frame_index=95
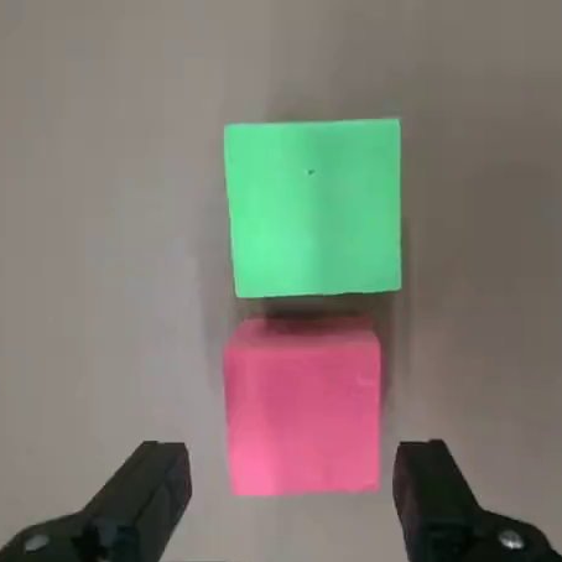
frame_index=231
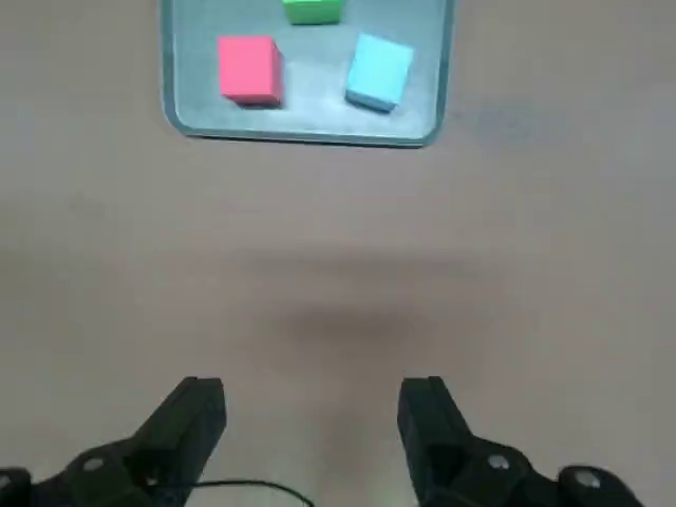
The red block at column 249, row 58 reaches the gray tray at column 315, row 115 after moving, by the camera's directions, 66 millimetres to the right, 36 millimetres down and 75 millimetres forward.
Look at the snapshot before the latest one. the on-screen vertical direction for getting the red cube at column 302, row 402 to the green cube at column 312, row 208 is up
